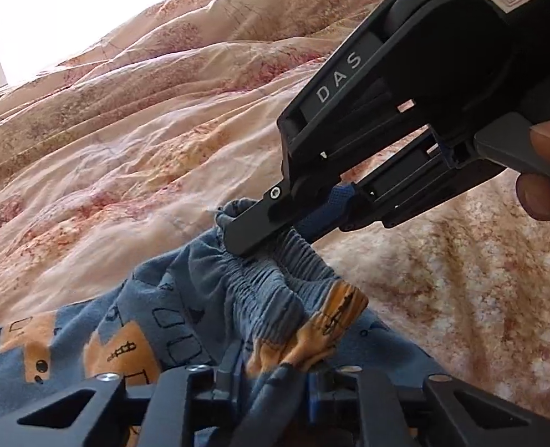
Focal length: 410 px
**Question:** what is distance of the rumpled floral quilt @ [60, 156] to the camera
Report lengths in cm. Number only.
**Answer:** 49.2

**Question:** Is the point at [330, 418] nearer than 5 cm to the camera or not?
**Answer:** No

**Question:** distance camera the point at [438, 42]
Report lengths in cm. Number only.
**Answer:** 9.8

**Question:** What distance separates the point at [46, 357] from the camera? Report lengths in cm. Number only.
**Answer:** 17.4

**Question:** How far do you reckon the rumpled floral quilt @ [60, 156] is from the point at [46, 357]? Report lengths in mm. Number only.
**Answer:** 394

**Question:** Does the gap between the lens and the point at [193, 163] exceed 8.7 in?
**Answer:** Yes

